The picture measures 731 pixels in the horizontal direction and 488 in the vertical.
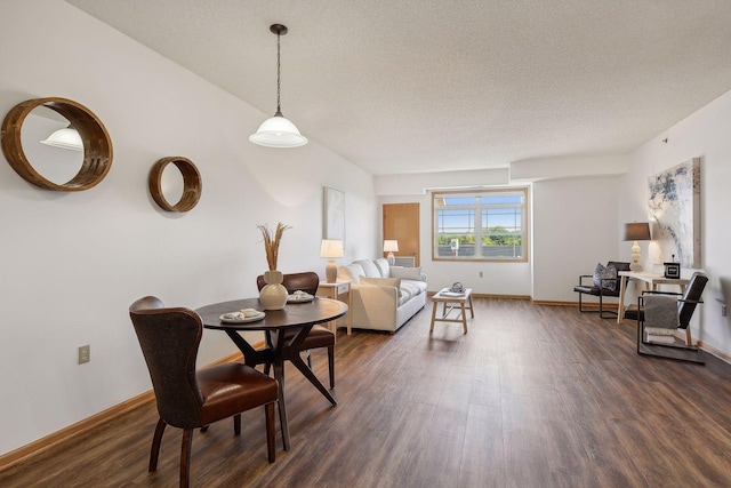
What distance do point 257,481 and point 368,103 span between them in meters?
3.37

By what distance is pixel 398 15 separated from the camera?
240 centimetres

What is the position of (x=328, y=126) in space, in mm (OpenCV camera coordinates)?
(-460, -1458, 4719)

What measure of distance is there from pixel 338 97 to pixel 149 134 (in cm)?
175

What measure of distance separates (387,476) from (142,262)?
2219mm

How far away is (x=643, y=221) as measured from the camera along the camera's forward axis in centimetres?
565

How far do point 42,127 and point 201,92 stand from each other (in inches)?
55.4

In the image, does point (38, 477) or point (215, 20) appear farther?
point (215, 20)

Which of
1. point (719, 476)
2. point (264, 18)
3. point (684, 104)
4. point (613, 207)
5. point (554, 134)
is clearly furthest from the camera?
point (613, 207)

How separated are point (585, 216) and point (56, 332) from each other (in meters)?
7.40

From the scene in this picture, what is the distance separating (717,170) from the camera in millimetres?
3834

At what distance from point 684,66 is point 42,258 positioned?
15.9 ft

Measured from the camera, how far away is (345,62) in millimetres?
3031

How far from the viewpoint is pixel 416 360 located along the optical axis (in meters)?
3.80

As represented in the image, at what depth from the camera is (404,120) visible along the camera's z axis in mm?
4480

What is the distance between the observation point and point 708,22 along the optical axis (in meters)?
2.49

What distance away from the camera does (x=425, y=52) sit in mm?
2871

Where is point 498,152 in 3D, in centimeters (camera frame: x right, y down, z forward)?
(212, -146, 607)

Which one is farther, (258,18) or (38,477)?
(258,18)

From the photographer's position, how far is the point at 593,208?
6754mm

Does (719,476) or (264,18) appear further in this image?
(264,18)

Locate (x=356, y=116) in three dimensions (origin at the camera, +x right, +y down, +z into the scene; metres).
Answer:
(-0.10, -1.45, 4.33)

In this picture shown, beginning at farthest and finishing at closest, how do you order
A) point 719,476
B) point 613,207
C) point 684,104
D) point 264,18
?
point 613,207
point 684,104
point 264,18
point 719,476
